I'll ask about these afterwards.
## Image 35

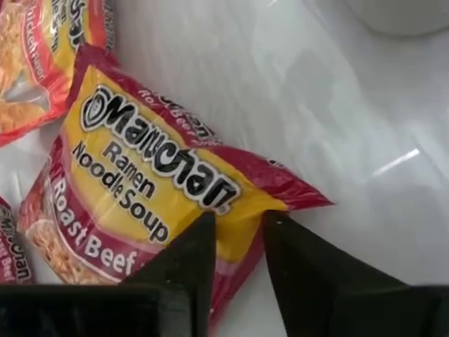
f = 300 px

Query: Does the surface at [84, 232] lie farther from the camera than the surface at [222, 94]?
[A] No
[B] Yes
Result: [A] No
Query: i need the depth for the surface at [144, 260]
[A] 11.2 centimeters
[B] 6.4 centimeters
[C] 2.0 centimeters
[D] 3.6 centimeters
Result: [A] 11.2 centimeters
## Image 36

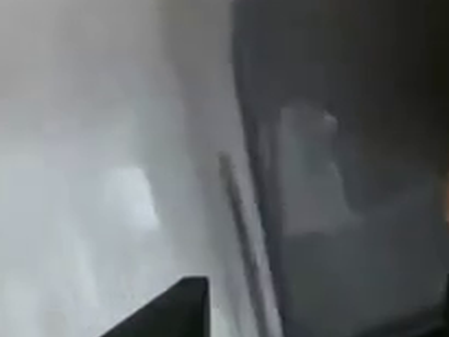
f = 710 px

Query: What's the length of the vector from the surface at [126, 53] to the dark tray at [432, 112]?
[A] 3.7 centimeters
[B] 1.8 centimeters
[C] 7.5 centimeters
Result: [C] 7.5 centimeters
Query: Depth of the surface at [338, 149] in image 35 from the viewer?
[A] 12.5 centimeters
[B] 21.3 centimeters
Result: [A] 12.5 centimeters
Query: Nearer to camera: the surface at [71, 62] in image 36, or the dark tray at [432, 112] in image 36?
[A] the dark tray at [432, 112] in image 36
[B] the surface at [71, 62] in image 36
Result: [B] the surface at [71, 62] in image 36
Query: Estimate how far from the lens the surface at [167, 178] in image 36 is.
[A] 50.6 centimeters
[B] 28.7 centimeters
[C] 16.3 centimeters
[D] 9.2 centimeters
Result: [C] 16.3 centimeters
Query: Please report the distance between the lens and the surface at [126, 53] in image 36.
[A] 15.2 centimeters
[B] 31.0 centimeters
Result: [A] 15.2 centimeters
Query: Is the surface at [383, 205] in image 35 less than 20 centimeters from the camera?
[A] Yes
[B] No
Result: [A] Yes
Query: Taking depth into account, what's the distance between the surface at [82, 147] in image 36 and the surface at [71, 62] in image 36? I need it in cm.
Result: 1.9 centimeters.
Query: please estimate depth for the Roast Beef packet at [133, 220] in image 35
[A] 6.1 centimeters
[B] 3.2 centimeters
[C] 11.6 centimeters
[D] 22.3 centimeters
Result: [C] 11.6 centimeters
